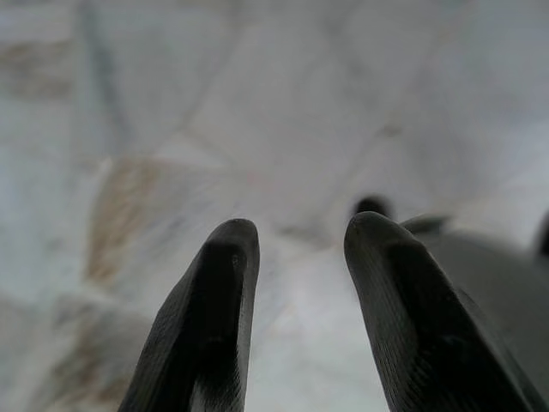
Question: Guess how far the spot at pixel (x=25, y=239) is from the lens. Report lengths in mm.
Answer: Estimated at 808 millimetres.

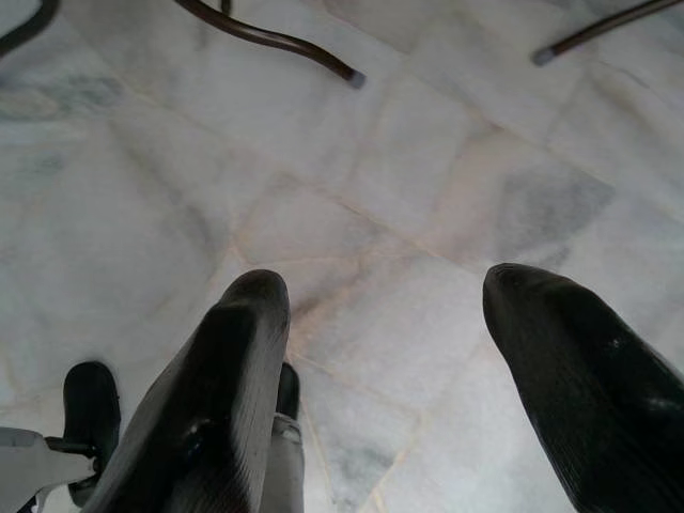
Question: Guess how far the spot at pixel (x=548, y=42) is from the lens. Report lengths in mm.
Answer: Estimated at 841 millimetres.

